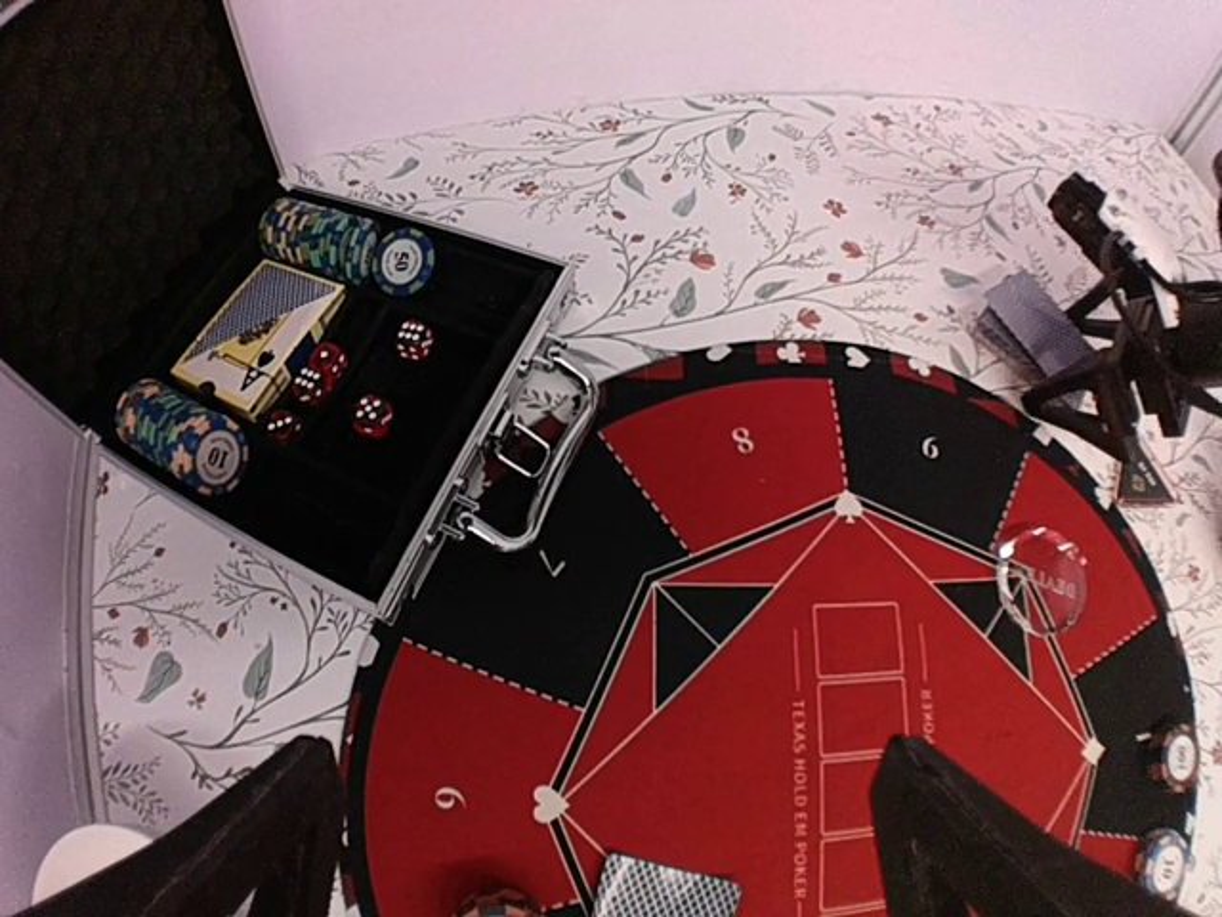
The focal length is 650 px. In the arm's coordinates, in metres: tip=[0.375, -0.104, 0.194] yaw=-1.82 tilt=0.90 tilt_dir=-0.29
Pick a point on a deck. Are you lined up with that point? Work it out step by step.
Deck: pixel (258, 335)
Spot straight below the gripper: (585, 761)
Gap right in the picture ≈ -0.181 m
Gap up in the picture ≈ 0.199 m
Picture right, in the arm's axes = (cos(yaw), sin(yaw)) = (cos(-1.82), sin(-1.82)) = (-0.247, -0.969)
Picture up, in the arm's axes = (-sin(yaw), cos(yaw)) = (0.969, -0.247)
Move = gap right · picture right + gap up · picture up = -0.181 · (-0.247, -0.969) + 0.199 · (0.969, -0.247) = (0.238, 0.126) m
New position = tip + move = (0.375, -0.104) + (0.238, 0.126) = (0.613, 0.022) m
Length of the move = √(0.238² + 0.126²) = 0.269 m
Lined up (within 0.02 m)? 0.269 ≥ 0.02, so no
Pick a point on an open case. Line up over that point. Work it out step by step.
Open case: pixel (117, 172)
Spot straight below the gripper: (585, 761)
Gap right in the picture ≈ -0.239 m
Gap up in the picture ≈ 0.232 m
Picture right, in the arm's axes = (cos(yaw), sin(yaw)) = (cos(-1.82), sin(-1.82)) = (-0.247, -0.969)
Picture up, in the arm's axes = (-sin(yaw), cos(yaw)) = (0.969, -0.247)
Move = gap right · picture right + gap up · picture up = -0.239 · (-0.247, -0.969) + 0.232 · (0.969, -0.247) = (0.284, 0.174) m
New position = tip + move = (0.375, -0.104) + (0.284, 0.174) = (0.659, 0.070) m
Length of the move = √(0.284² + 0.174²) = 0.333 m
Lined up before moving (within 0.02 m)? 0.333 ≥ 0.02, so no
